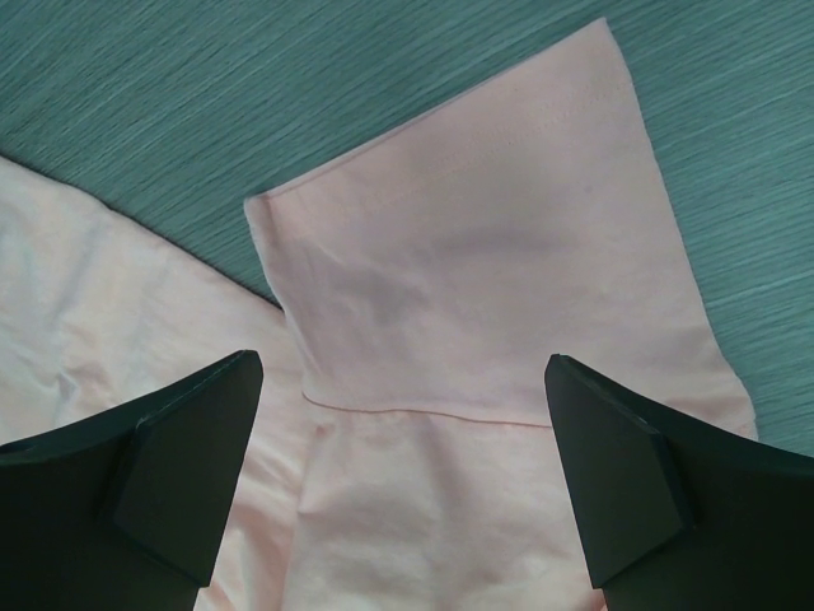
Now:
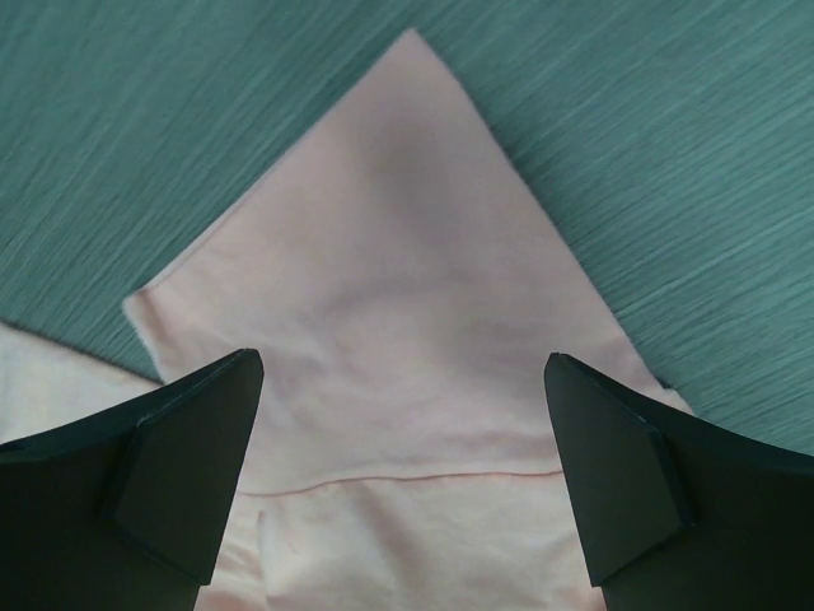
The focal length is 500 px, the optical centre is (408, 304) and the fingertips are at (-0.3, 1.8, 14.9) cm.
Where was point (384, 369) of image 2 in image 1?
[482, 314]
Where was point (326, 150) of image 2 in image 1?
[490, 104]
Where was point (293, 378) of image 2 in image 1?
[395, 306]
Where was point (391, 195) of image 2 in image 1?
[536, 156]
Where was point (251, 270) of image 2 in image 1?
[381, 198]
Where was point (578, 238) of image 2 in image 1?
[692, 231]
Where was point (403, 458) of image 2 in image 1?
[474, 400]
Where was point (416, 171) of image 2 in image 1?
[566, 141]
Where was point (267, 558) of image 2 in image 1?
[313, 474]
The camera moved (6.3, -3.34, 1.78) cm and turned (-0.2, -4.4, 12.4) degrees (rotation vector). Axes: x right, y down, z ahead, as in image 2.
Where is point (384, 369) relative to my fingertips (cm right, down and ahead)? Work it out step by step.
Same point in image 1: (482, 314)
Lens distortion: small
With the camera's turn undone = (482, 314) rotated by (0.2, 4.4, -12.4) degrees = (522, 292)
Shift in x = 522 - 384 = 138 px
Pixels from centre = 522 - 408 = 114 px
Depth = (focal length × move right - pixels from centre × move ahead) / shift = (500 × 6.3 - 114 × 1.78) / 138 = (3150 - 202.92) / 138 = 2947.08 / 138 = 21.4 cm
Right of the camera = (x - centre x) × depth / focal length = (384 - 408) × 21.4 / 500 = -1.0 cm
Down from the camera = (y - centre y) × depth / focal length = (369 - 304) × 21.4 / 500 = 2.8 cm
Offset = (right, down, depth) - fingertips = (-1.0, 2.8, 21.4) - (-0.3, 1.8, 14.9) = (-0.7, 1.0, 6.5) cm
Between the fingers? no
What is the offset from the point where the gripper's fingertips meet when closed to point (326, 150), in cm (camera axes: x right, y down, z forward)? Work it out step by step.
Same point in image 1: (490, 104)
Lens distortion: small
With the camera's turn undone = (490, 104) rotated by (0.2, 4.4, -12.4) degrees = (484, 82)
Shift in x = 484 - 326 = 158 px
Pixels from centre = 484 - 408 = 76 px
Depth = (focal length × move right - pixels from centre × move ahead) / shift = (500 × 6.3 - 76 × 1.78) / 158 = (3150 - 135.28) / 158 = 3014.72 / 158 = 19.1 cm
Right of the camera = (x - centre x) × depth / focal length = (326 - 408) × 19.1 / 500 = -3.1 cm
Down from the camera = (y - centre y) × depth / focal length = (150 - 304) × 19.1 / 500 = -5.9 cm
Offset = (right, down, depth) - fingertips = (-3.1, -5.9, 19.1) - (-0.3, 1.8, 14.9) = (-2.8, -7.7, 4.2) cm
Between the fingers? no
